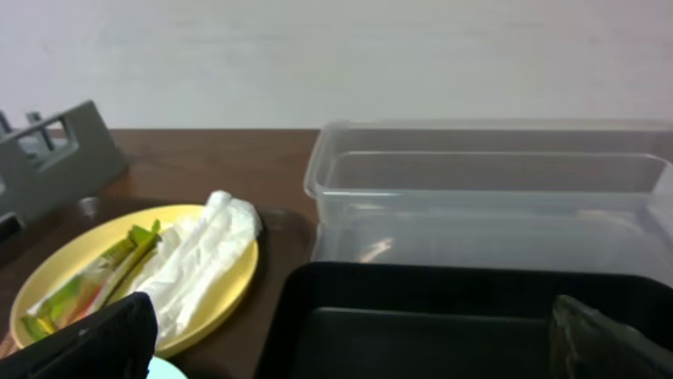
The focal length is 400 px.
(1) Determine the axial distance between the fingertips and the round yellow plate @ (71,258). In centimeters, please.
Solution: 21.6
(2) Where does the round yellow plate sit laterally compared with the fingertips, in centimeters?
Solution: left by 24.5
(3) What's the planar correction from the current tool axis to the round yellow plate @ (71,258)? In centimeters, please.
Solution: left by 24.5, down by 13.4
